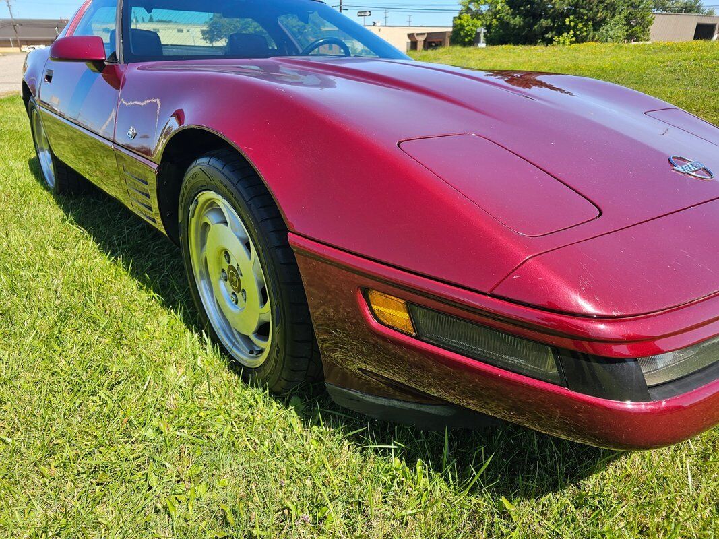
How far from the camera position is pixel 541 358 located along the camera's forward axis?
3.19ft

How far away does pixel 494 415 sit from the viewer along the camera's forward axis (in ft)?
3.58

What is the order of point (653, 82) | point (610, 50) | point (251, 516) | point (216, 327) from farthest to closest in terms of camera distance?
1. point (610, 50)
2. point (653, 82)
3. point (216, 327)
4. point (251, 516)

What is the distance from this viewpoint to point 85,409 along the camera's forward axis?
1.58 metres

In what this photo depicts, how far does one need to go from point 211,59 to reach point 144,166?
0.60 meters

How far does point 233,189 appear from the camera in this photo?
4.80 ft

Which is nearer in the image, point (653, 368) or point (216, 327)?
point (653, 368)

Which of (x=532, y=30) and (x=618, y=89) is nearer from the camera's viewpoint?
(x=618, y=89)

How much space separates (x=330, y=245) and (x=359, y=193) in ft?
0.45

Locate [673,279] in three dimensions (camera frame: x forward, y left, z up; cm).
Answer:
(97, -57, -2)

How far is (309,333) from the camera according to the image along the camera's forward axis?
1.39 meters

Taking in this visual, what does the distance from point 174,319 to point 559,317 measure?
152cm

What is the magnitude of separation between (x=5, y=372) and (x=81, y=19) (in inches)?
91.0

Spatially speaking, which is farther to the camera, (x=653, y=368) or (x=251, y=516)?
(x=251, y=516)

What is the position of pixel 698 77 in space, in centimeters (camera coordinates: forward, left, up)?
(780, -498, 283)

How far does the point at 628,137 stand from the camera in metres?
1.40

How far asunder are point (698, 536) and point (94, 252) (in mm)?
2608

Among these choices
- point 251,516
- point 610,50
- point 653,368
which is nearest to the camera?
point 653,368

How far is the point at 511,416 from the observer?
1.06m

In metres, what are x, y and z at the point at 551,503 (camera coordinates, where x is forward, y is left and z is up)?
(1.29, -0.47, -0.57)

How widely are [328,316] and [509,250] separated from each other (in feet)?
1.53

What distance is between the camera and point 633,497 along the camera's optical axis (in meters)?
1.31

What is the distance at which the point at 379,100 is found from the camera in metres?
1.42
